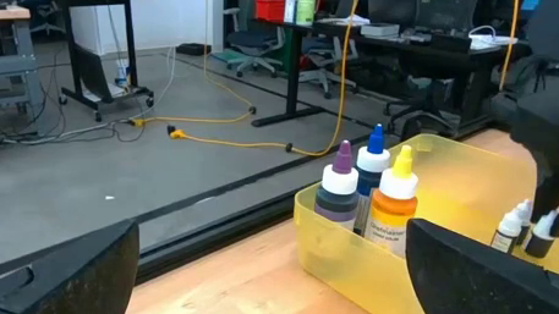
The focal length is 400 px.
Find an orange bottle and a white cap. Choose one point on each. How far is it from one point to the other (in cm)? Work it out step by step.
Orange bottle: pixel (394, 203), depth ≈ 30.2 cm
White cap: pixel (339, 183), depth ≈ 30.9 cm
Offset across the image ≈ 4.3 cm
Depth offset = 30.9 − 30.2 = 0.7 cm
Distance = √(offset across the image² + depth offset²) = √(4.3² + 0.7²) = 4.4 cm
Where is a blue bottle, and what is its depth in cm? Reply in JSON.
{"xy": [372, 165], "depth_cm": 34.3}
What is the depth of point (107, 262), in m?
0.085
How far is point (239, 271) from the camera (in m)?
0.351
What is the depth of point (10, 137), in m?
2.651
